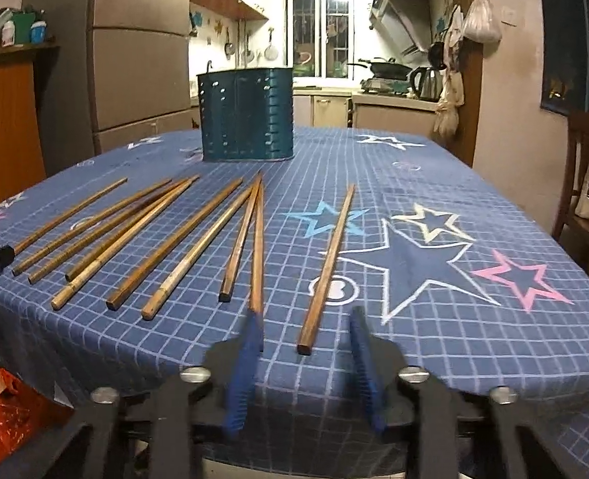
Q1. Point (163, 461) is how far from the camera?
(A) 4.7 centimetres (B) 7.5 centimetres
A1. A

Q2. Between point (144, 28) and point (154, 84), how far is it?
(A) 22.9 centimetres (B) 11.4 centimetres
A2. A

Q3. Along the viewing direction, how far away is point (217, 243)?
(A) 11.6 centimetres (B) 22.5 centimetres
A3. B

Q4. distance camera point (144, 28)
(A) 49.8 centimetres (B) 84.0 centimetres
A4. B

